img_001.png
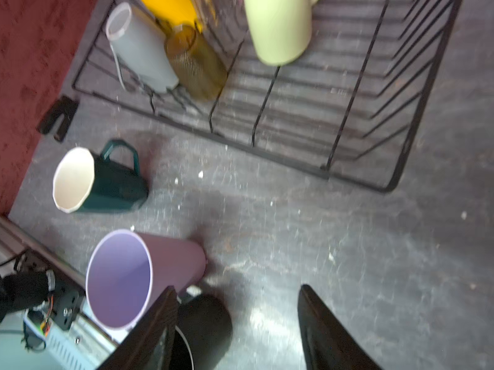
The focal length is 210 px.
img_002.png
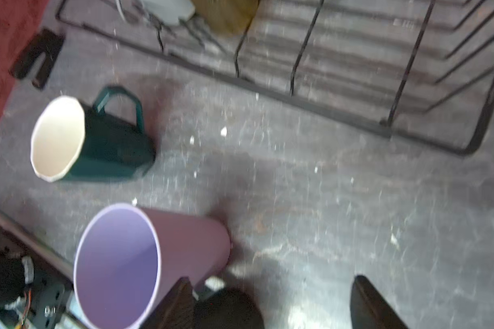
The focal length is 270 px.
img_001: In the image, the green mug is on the left.
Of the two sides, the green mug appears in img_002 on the left.
